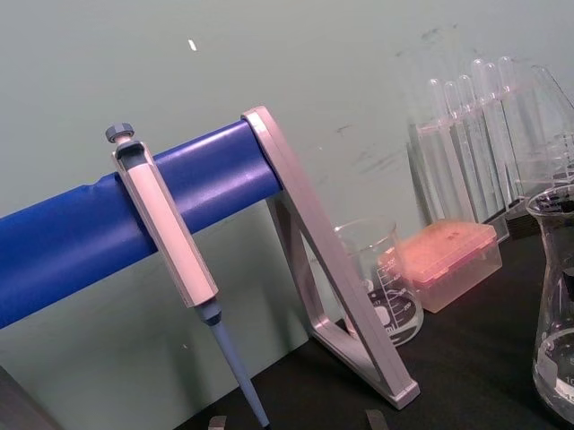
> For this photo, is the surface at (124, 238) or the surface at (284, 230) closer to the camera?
The surface at (124, 238)
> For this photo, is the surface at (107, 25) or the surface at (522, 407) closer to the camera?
The surface at (522, 407)
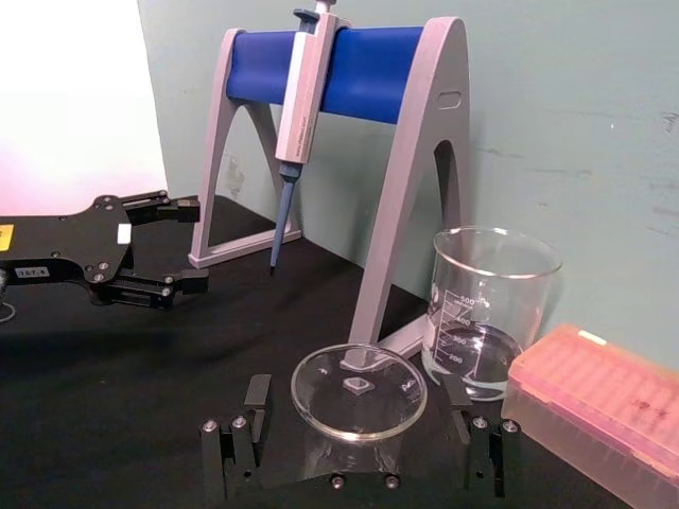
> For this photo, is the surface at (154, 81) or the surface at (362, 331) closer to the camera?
The surface at (362, 331)
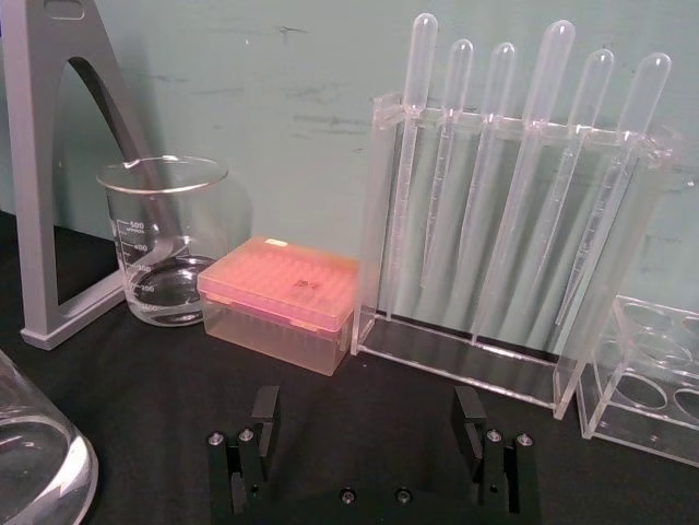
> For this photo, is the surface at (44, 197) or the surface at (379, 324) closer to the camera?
The surface at (44, 197)
